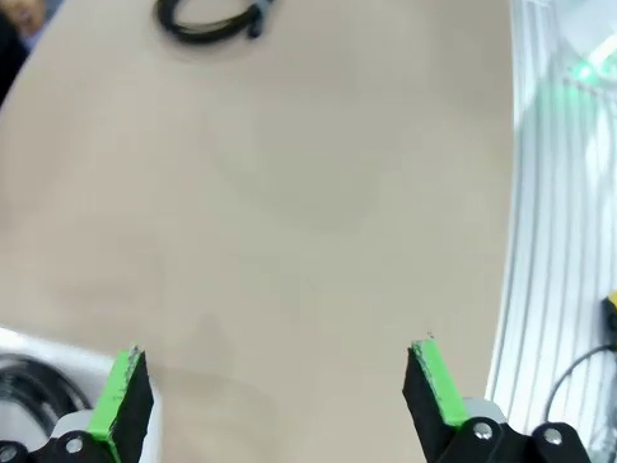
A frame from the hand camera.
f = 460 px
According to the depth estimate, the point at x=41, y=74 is four hundred eighty millimetres from the camera.
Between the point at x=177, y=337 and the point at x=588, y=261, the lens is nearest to the point at x=177, y=337.
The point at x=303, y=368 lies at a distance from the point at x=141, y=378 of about two hundred eighty-two millimetres.
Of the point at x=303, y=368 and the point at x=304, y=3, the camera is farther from the point at x=304, y=3.
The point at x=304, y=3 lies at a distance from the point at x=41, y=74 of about three hundred thirty-five millimetres.
